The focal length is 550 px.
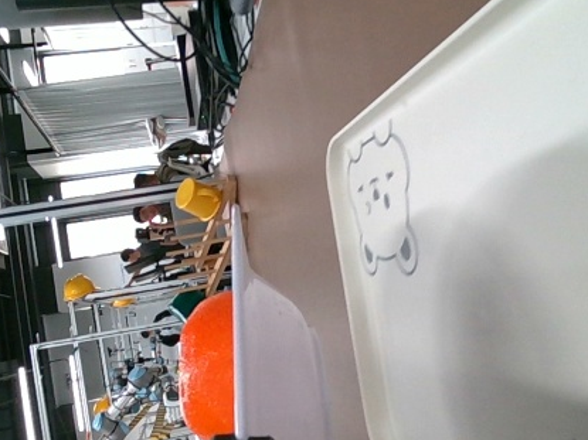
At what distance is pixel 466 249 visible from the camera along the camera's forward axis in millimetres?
284

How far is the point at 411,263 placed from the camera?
1.153ft

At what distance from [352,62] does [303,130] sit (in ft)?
0.539

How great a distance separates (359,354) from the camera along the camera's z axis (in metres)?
0.444

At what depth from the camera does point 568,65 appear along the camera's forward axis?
0.201 metres

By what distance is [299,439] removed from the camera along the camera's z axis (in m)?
0.181

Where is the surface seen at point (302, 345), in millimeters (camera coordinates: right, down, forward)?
(3, 50, 215)

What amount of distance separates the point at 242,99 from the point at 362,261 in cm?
53.8

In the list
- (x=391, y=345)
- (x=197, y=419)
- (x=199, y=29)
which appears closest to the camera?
(x=197, y=419)

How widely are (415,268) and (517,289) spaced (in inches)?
4.03

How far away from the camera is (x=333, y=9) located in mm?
445

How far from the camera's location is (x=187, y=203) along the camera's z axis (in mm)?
1100

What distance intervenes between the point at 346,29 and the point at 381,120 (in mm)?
98

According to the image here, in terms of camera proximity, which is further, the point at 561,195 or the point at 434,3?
the point at 434,3

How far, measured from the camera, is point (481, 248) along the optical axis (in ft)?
0.888

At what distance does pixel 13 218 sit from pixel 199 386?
4.254 feet

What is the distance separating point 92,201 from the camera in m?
1.367

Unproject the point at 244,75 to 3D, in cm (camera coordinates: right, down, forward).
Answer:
(-7.7, -22.2, 86.6)

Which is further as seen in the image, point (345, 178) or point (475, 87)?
point (345, 178)

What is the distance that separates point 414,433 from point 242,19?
653 mm

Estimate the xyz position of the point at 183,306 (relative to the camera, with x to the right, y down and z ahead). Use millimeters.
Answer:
(-248, 194, 1215)

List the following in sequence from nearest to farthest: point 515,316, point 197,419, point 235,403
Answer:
1. point 235,403
2. point 197,419
3. point 515,316

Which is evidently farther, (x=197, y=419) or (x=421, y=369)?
(x=421, y=369)
